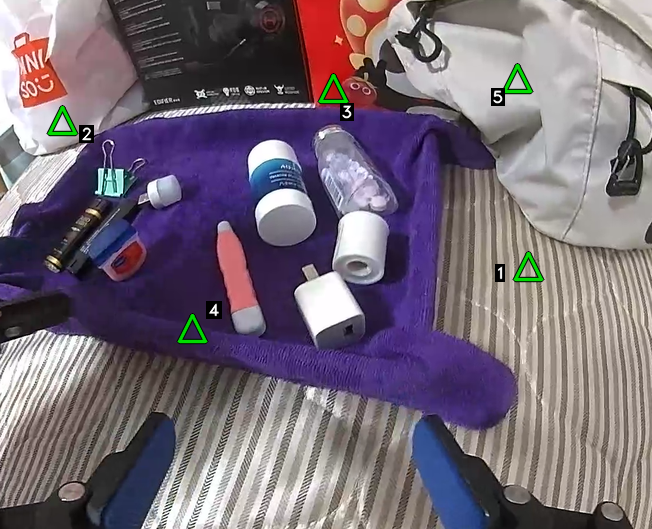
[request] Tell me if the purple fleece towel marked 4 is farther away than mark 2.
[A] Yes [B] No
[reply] B
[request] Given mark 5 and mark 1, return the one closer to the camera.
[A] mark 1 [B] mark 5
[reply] B
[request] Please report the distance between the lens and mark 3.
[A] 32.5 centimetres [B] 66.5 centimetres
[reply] A
